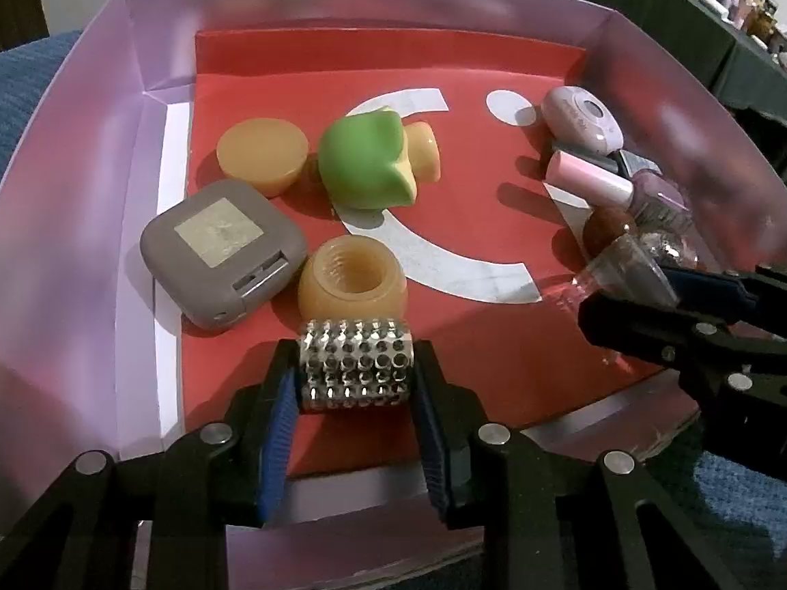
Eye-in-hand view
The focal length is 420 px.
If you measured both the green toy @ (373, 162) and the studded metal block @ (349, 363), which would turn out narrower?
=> studded metal block
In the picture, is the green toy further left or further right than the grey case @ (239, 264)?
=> right
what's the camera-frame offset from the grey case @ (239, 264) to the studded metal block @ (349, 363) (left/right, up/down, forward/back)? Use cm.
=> right 3.4, down 2.4, back 2.3
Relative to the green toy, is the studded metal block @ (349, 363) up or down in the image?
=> down
